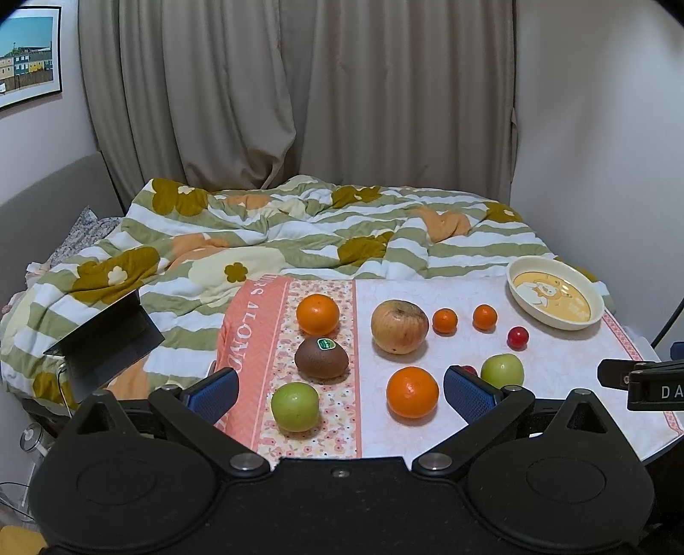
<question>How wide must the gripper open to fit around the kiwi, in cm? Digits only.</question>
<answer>6.4</answer>
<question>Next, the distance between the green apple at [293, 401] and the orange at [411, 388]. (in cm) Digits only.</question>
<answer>12.2</answer>
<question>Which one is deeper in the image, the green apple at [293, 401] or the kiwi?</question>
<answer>kiwi</answer>
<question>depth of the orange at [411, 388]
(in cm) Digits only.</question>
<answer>31.9</answer>
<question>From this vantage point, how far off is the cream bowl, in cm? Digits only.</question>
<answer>52.5</answer>
